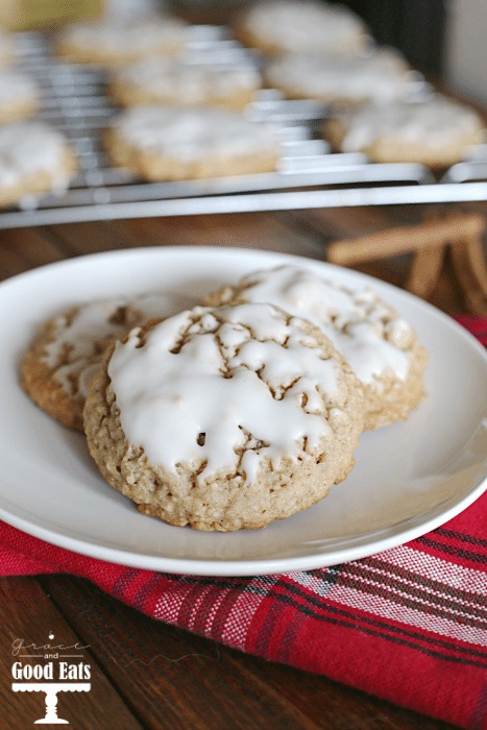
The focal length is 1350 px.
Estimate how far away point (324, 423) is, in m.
0.38
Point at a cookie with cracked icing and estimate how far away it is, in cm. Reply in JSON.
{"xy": [224, 417], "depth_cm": 37.3}
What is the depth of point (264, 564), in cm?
35.4
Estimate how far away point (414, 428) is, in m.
0.43
